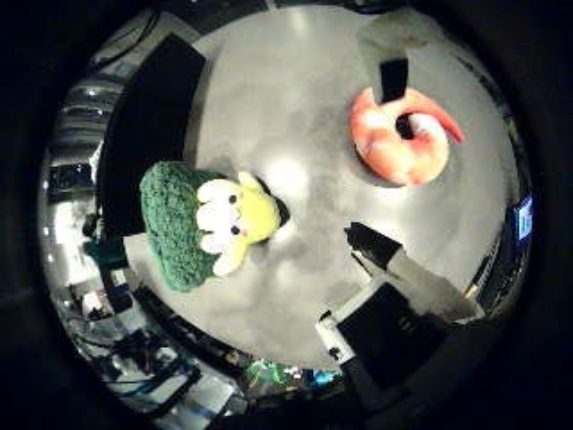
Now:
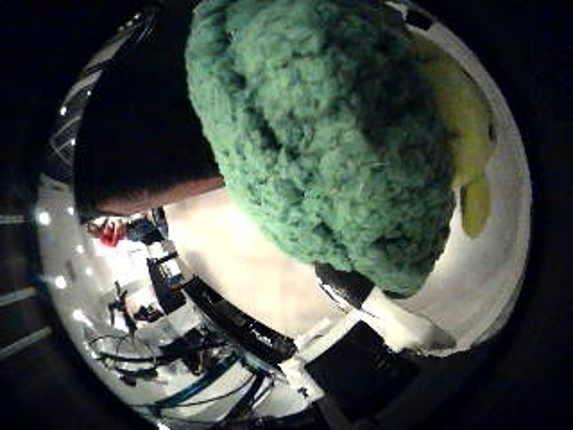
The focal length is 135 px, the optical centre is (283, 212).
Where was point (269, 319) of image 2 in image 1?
[191, 315]
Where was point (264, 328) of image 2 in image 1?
[192, 327]
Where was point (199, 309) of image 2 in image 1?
[145, 310]
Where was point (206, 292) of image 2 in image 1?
[150, 297]
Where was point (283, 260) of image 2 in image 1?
hidden
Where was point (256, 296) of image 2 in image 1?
[181, 296]
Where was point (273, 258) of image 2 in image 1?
hidden
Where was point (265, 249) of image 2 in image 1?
hidden
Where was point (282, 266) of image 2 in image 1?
hidden
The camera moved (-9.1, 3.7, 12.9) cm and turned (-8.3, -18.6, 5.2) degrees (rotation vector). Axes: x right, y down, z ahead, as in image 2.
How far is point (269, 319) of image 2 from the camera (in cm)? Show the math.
In image 1: (191, 315)
Lens distortion: too large to triangulate
Estimated depth ≈ 21.1 cm
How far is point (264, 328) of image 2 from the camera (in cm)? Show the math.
In image 1: (192, 327)
Lens distortion: too large to triangulate
Estimated depth ≈ 26.3 cm
